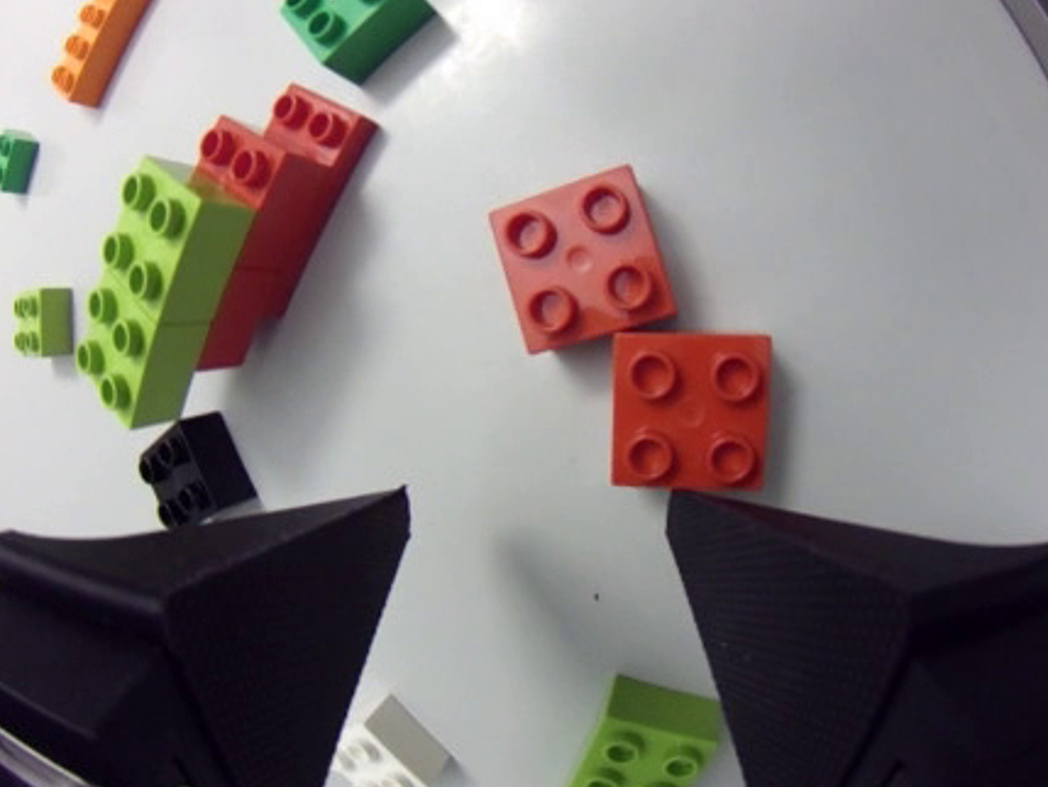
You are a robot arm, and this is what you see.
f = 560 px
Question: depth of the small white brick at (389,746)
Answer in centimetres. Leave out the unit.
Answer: 13.7

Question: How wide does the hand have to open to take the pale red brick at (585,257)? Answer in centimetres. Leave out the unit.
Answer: 3.1

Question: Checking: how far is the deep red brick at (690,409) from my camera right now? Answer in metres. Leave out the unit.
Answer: 0.104

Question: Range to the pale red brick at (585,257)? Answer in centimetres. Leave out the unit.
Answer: 10.8

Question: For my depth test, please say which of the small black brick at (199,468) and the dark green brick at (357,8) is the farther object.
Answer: small black brick

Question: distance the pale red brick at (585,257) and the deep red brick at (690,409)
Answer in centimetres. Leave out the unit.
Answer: 3.6

